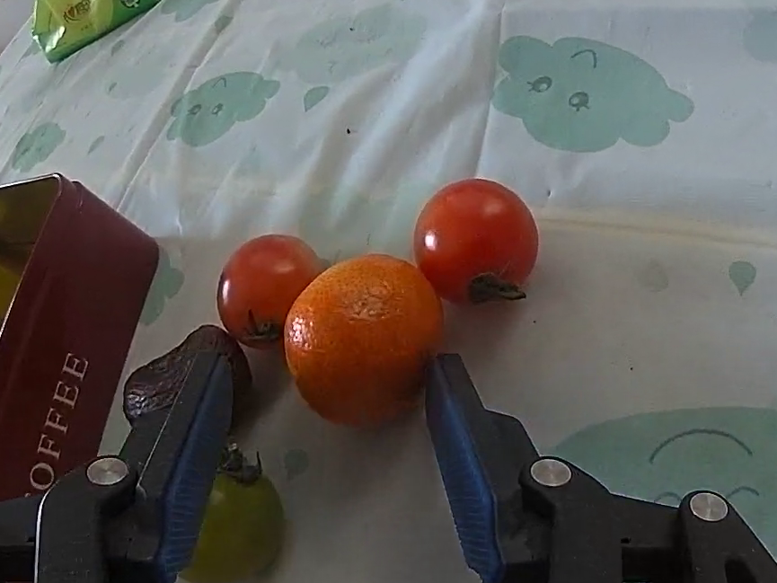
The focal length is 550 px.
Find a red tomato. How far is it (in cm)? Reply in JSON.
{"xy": [475, 235], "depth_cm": 12.4}
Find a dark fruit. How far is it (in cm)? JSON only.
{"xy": [151, 385], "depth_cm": 14.3}
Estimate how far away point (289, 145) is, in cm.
21.2
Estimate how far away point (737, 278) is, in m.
0.108
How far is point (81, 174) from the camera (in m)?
0.289
